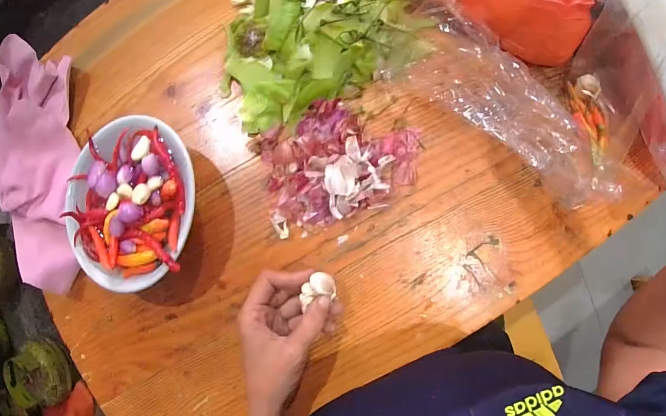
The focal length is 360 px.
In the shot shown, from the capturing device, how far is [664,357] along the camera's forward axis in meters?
0.21

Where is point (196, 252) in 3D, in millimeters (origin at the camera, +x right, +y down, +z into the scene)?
(-138, 41, 343)

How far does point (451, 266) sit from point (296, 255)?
0.15m

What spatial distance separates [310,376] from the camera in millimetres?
331

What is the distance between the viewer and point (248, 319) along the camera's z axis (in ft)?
0.94

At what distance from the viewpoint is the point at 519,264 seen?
336 mm

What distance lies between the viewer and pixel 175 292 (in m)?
0.34

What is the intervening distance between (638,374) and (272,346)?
0.34 meters

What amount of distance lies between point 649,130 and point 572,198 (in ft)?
0.47

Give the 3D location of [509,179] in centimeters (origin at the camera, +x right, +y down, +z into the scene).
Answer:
(18.0, -3.2, 34.5)

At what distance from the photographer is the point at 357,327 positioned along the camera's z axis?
13.26 inches

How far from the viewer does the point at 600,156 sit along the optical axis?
1.079ft

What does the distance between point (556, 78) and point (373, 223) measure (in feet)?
0.91

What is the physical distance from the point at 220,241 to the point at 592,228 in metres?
0.40

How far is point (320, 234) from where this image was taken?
343 mm

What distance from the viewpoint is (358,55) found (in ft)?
1.03

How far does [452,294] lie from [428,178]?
0.387ft

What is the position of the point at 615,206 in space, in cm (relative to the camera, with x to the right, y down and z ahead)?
(32.9, -0.8, 33.4)
